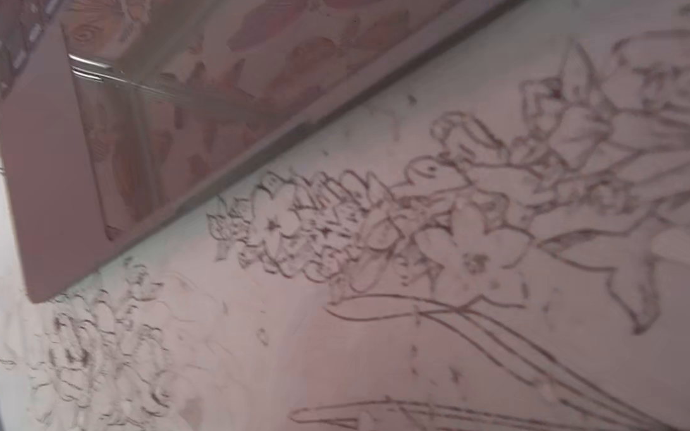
> Quick one: depth of point 1,353? (in centimeters) Tell me briefly.
23.3 centimeters or so.
> Does point 687,244 appear closer to the camera than point 53,30 in this picture?
Yes
> How far back from the lens is point 506,284? (in centimeters) Tell me briefly.
Roughly 8.4 centimeters.
> What's the length of the vector from point 529,254 to point 53,30? (in centimeters) Tell me briefly.
It's about 18.5 centimeters.
